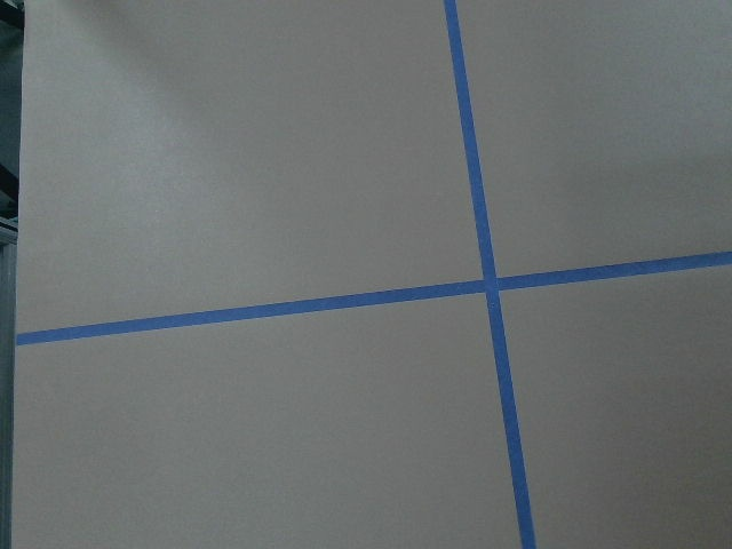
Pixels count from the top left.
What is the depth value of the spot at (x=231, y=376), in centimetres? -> 42.2 cm
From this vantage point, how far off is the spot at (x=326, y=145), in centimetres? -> 44.6 cm
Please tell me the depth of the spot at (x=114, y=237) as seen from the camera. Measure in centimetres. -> 45.5 cm
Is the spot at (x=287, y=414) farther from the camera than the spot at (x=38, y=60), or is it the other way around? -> the spot at (x=38, y=60)
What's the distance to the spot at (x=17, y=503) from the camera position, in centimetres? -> 42.6 cm
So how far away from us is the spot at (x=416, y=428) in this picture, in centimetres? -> 39.9 cm
